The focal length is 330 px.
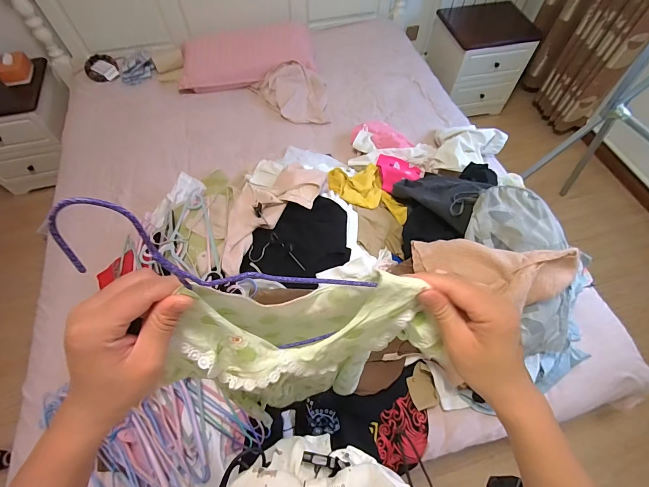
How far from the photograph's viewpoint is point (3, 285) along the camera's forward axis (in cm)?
133.0

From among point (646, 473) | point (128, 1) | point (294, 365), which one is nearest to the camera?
point (294, 365)

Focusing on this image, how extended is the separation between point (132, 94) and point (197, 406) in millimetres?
1412

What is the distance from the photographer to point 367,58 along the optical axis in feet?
5.501

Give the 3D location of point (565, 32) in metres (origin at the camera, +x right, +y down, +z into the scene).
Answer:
(1.347, -1.178, 1.828)

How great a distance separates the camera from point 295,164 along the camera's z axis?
98.9cm

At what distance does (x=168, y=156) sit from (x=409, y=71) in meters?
1.218

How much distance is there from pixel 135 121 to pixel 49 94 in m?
0.572

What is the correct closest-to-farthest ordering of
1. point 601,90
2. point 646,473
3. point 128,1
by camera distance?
point 646,473 → point 128,1 → point 601,90

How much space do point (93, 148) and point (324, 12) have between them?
1335 mm

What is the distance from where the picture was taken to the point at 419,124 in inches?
55.63

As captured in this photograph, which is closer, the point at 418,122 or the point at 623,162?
the point at 418,122

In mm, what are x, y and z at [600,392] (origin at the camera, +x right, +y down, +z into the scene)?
(809, 437, 960)

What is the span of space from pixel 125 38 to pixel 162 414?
175.0cm

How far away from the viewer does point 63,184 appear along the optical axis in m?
1.276

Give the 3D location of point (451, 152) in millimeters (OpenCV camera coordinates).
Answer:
(454, -323, 1168)

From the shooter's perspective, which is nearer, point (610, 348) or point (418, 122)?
point (610, 348)

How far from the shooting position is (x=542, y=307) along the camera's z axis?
0.808 m

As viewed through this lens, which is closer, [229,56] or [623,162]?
[229,56]

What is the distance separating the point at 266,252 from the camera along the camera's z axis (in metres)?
0.922

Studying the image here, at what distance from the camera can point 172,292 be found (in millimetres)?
252

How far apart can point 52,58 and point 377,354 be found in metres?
2.011

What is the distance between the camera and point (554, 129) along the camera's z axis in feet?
6.621
